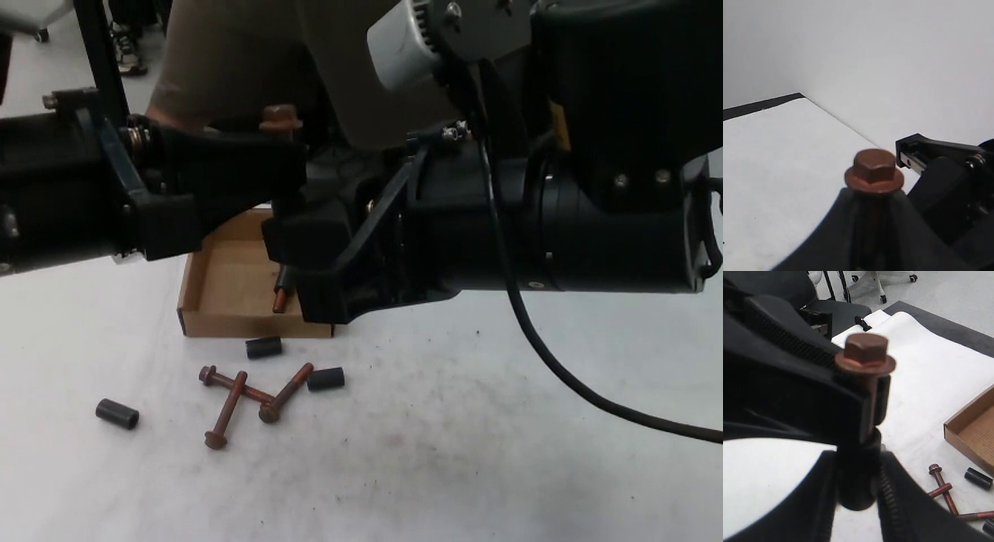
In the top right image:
Measured in 3D, the distance from the bolt @ (x=874, y=171) to pixel (x=916, y=205) is 0.047 m.
The camera sees the bolt @ (x=874, y=171) at a depth of 0.108 m.
From the viewpoint of this photo, pixel (x=980, y=260) is 0.118 m away.
The depth at pixel (x=866, y=29) is 0.742 m.
Looking at pixel (x=743, y=151) and pixel (x=929, y=172), the one further back is pixel (x=743, y=151).
